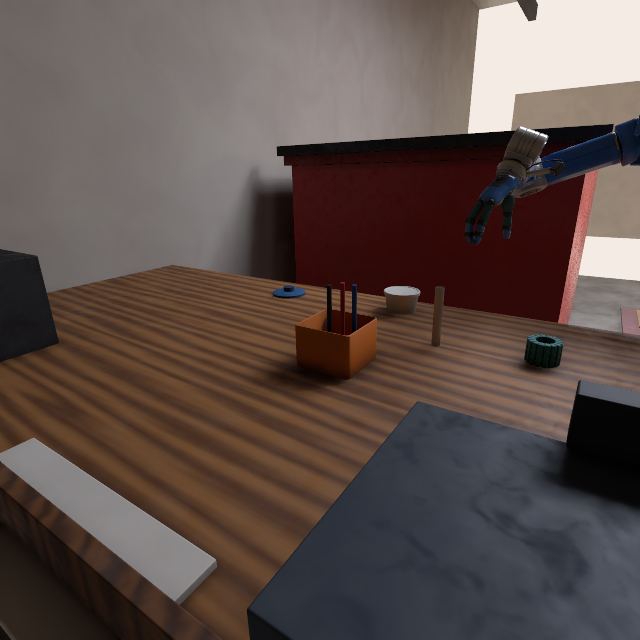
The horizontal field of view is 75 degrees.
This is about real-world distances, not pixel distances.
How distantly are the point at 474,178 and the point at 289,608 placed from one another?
1.89m

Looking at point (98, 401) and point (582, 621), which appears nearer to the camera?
point (582, 621)

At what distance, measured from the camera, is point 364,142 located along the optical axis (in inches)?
77.51

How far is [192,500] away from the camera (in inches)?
20.54

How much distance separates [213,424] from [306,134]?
242.0 cm

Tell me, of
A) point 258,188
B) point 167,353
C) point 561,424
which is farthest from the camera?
point 258,188

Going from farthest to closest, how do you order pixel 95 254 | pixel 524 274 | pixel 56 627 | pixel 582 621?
pixel 524 274, pixel 95 254, pixel 56 627, pixel 582 621

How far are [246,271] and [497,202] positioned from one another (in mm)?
1718

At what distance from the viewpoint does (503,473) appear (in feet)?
1.02

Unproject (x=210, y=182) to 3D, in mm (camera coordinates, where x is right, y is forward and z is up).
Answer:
(-553, 2089, 695)

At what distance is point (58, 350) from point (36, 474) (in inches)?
20.21

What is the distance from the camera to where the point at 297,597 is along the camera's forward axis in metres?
0.22

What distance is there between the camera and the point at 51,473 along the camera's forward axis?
1.828 feet

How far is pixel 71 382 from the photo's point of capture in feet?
2.73

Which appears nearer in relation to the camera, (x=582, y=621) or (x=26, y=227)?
(x=582, y=621)

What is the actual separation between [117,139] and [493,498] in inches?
73.51

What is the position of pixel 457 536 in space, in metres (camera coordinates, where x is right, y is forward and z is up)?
(0.086, 0.259, -0.135)

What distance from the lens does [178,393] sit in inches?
30.71

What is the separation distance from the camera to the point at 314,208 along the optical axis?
228.7 cm

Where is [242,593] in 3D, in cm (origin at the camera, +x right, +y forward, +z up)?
(-7.6, 40.4, -26.8)

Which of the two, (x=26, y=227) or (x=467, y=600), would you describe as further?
(x=26, y=227)

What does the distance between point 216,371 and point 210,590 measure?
19.50 inches

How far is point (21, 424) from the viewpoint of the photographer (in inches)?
27.23
